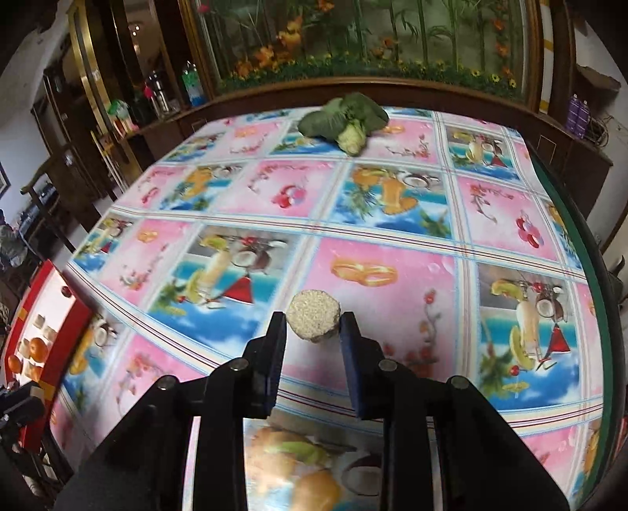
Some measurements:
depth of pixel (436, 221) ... 22.1 cm
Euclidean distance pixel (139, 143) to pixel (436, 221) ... 232.2 cm
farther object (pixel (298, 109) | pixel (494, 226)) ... pixel (298, 109)
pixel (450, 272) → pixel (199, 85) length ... 158.4 cm
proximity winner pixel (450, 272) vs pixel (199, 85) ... pixel (450, 272)
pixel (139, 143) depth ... 154.5 cm
